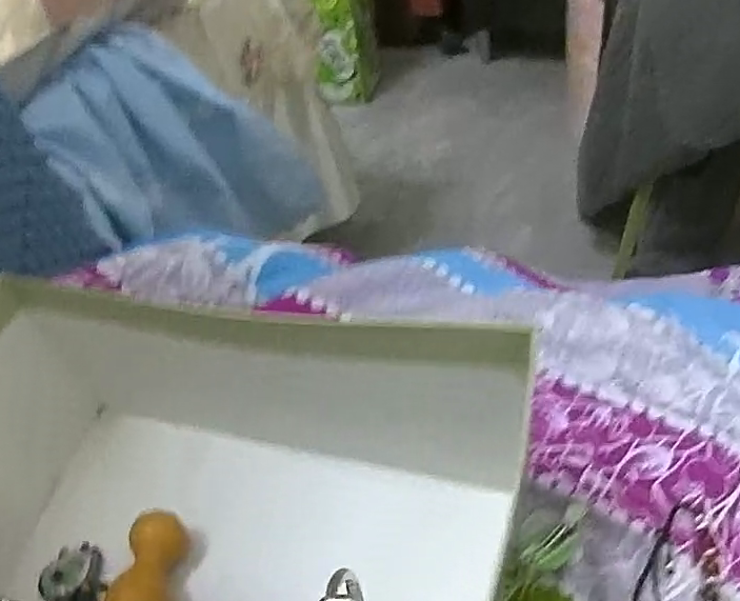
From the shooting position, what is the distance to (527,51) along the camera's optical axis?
4.840ft

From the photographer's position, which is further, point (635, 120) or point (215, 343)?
point (635, 120)

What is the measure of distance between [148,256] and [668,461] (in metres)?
0.28

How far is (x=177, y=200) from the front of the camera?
497 mm

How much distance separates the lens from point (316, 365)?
0.23 meters

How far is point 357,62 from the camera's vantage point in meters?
1.33

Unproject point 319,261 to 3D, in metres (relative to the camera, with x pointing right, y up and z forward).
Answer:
(-0.030, 0.024, 0.388)

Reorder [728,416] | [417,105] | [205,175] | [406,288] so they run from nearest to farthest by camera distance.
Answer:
[728,416] → [406,288] → [205,175] → [417,105]

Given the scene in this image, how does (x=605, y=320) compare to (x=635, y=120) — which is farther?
(x=635, y=120)

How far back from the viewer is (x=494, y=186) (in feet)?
3.71

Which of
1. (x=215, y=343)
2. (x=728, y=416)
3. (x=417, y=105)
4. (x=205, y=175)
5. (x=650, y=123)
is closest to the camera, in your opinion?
(x=215, y=343)

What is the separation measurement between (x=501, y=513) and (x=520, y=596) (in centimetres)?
4.0

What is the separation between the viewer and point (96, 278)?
0.31 meters

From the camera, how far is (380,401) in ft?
0.78

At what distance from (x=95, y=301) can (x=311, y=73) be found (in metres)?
0.58

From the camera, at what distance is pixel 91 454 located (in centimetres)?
31.9

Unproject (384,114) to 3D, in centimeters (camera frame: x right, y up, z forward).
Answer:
(3.5, 40.4, 135.5)

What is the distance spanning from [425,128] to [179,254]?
1.03 meters

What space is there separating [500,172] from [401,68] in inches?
19.49

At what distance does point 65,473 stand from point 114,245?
15.6 centimetres

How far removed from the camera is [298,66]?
0.74 metres

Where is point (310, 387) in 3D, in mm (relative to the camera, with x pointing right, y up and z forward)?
(-23, -33, 246)

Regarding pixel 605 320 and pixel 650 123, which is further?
pixel 650 123
